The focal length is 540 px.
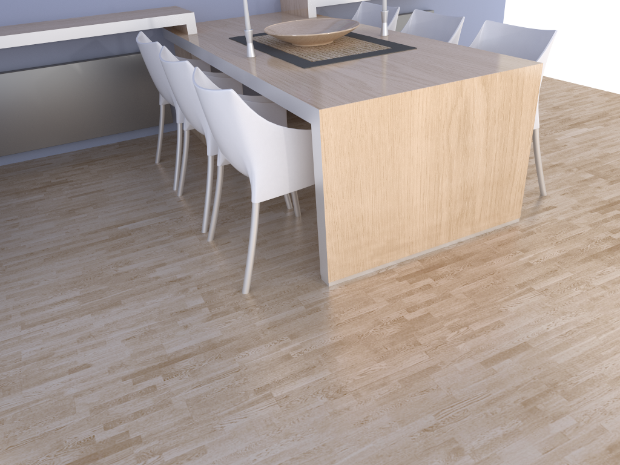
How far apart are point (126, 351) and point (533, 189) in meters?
2.10

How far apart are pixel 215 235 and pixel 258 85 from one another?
0.74 meters

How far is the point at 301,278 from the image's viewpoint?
219 centimetres

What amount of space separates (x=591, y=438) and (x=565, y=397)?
15 centimetres

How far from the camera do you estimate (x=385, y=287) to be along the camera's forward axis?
211cm

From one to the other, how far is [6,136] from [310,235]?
7.34 feet

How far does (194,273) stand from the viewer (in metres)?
2.27

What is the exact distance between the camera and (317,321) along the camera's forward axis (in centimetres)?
195

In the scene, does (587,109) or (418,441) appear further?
(587,109)

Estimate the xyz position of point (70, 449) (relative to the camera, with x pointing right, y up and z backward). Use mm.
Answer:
(-679, -616, -1523)

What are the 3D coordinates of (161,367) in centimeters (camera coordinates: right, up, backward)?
(-50, -45, -179)

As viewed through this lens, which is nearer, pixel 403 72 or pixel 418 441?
pixel 418 441

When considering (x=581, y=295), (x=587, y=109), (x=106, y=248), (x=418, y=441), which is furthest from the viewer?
(x=587, y=109)

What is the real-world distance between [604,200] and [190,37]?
2.44m

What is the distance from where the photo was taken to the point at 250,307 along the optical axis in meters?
2.05

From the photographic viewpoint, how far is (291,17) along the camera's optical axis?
366 cm

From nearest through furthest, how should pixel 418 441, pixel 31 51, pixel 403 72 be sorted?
pixel 418 441 → pixel 403 72 → pixel 31 51

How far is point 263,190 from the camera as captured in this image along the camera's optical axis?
78.4 inches

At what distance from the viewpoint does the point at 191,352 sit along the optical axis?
1.85 meters

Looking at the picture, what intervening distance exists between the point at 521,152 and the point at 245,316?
4.44ft

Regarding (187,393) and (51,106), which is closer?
(187,393)

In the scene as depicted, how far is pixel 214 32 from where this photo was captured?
3.30 meters

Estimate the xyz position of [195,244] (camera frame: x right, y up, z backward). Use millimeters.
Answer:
(-529, -55, -2491)
